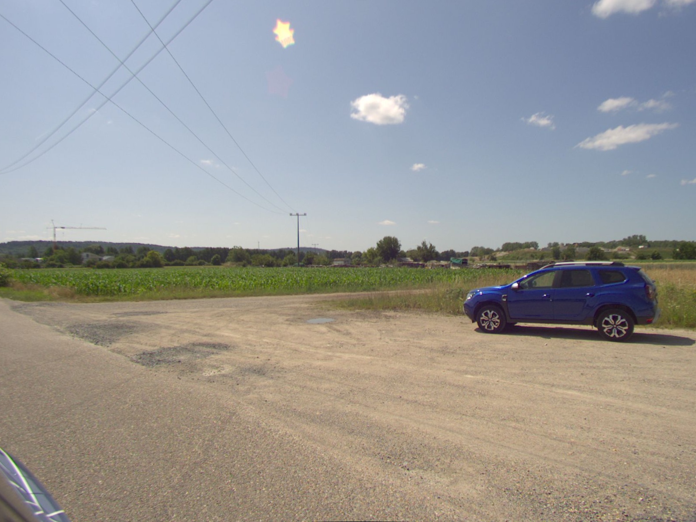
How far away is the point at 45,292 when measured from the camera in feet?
79.2

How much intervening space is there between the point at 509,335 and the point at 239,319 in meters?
8.14

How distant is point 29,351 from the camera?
28.3ft

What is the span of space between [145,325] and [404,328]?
7101mm

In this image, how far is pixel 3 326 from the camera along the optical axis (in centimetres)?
1247

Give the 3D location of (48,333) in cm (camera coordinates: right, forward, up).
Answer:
(-764, 1139, -180)

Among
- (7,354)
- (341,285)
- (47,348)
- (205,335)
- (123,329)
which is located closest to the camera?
(7,354)

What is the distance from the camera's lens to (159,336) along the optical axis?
10202 millimetres

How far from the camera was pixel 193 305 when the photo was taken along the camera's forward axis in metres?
18.7

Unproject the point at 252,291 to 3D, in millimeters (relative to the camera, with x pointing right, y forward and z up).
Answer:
(-4880, 22473, -1501)

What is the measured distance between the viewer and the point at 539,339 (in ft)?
31.5

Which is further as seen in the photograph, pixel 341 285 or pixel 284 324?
pixel 341 285

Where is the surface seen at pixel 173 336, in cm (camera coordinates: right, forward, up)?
(-403, 1025, -172)

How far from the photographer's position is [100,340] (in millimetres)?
10195

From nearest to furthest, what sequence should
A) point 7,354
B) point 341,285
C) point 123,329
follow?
point 7,354
point 123,329
point 341,285

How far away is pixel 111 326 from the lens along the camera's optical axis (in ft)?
39.5

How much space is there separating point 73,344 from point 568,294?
1095 centimetres

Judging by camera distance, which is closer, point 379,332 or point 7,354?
point 7,354

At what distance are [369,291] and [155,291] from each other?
11.6 meters

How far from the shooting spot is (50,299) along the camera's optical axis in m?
20.8

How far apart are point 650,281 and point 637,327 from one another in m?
1.62

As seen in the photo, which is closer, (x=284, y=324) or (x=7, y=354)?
(x=7, y=354)

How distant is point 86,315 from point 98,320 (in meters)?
1.95
